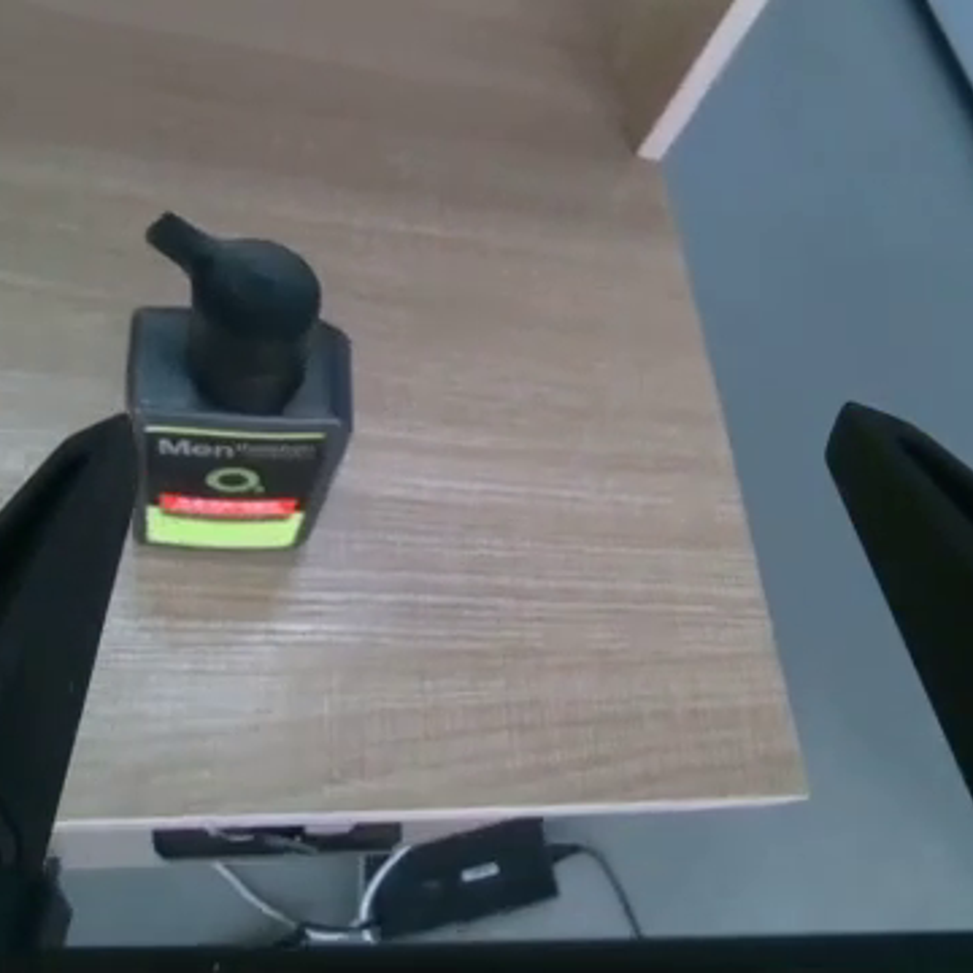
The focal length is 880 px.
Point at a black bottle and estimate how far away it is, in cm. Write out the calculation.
Position in the image: (236, 360)
Edges: (128, 381), (350, 381)
Span in pixels = 350 - 128 = 222 px
True span ≈ 6.2 cm
Distance from the camera = focal length * true span / span in pixels = 880 * 6.2 / 222 = 24.6 cm
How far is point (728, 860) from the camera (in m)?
1.175
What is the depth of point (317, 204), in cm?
41.0
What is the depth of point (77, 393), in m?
0.335
